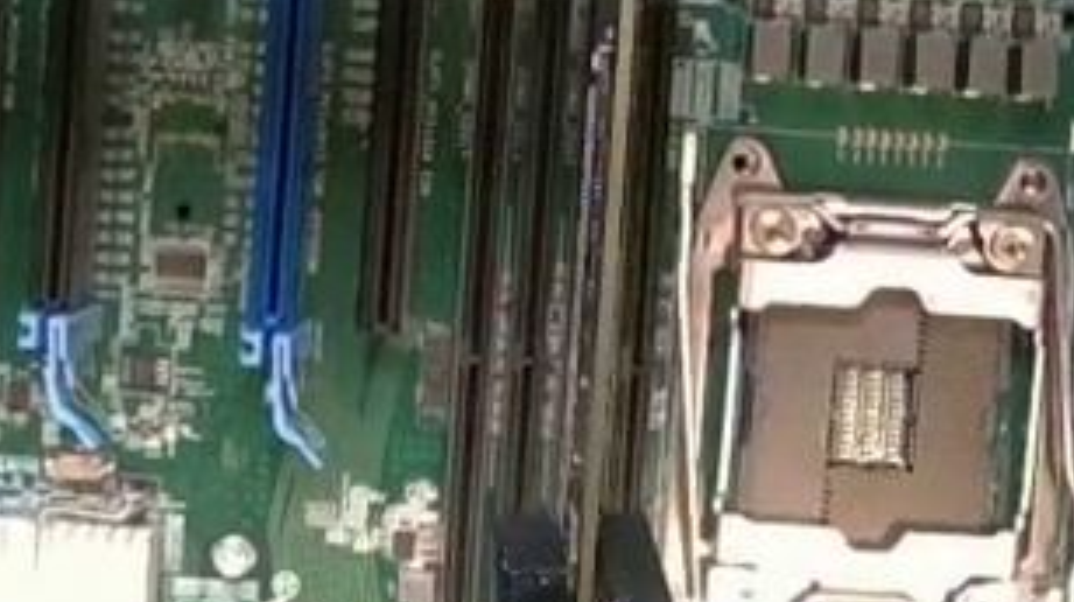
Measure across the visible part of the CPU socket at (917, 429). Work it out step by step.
Actual span ≈ 7.4 cm
Edges: (681, 413), (1058, 440)
Apparent span = √((1058 - 681)² + (440 - 413)²) = 378 px
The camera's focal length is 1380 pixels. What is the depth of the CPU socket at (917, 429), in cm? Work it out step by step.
Distance from the camera = focal length × actual span / apparent span = 1380 × 7.4 / 378 = 27.0 cm
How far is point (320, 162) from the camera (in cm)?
26.4
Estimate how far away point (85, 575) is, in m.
0.257
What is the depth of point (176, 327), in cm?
26.5
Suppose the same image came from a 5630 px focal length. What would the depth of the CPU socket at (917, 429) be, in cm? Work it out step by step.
Distance from the camera = focal length × actual span / apparent span = 5630 × 7.4 / 378 = 110.2 cm
